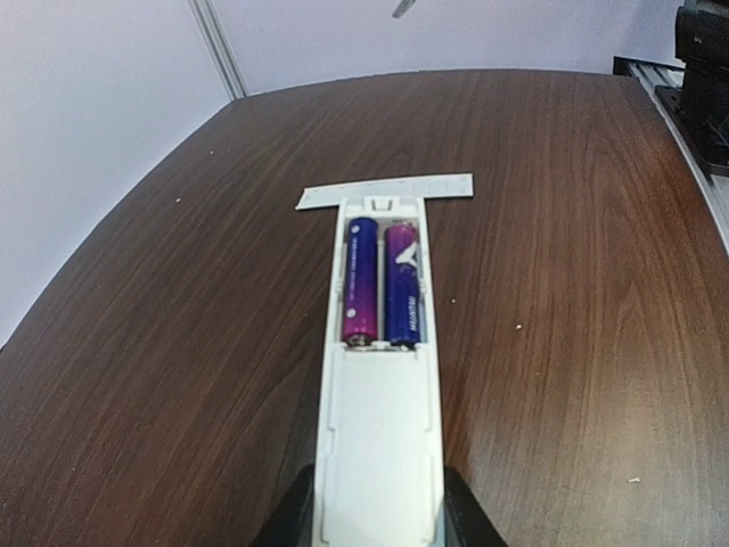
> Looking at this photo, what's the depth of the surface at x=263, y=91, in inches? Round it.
about 28 in
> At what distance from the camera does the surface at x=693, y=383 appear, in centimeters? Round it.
about 15 cm
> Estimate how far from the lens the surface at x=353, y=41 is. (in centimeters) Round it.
about 57 cm
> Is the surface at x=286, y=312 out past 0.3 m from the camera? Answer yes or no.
no
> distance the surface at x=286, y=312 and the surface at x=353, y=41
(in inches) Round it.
about 21 in
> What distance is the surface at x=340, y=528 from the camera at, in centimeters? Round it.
about 7 cm
